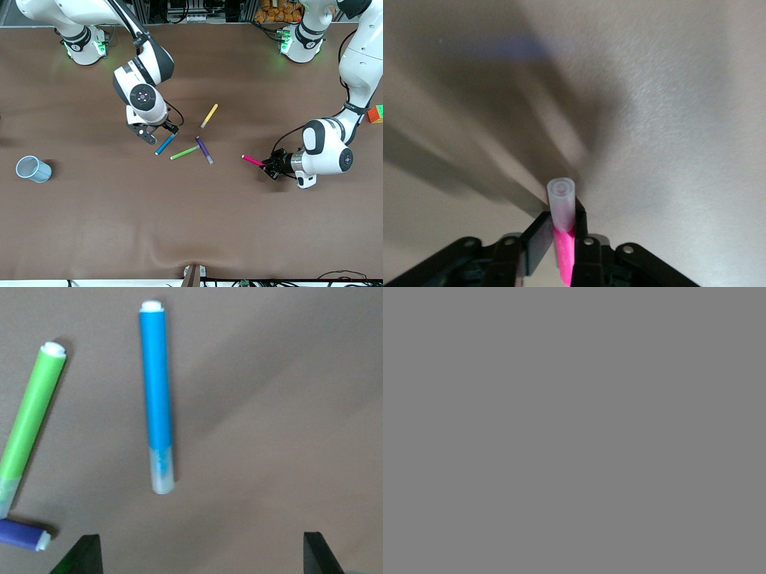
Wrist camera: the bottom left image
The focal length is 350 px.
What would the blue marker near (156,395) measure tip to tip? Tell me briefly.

About 13.8 cm.

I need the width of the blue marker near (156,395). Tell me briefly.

1.6 cm wide.

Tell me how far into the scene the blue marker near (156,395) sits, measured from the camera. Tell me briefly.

Estimated at 22.8 cm.

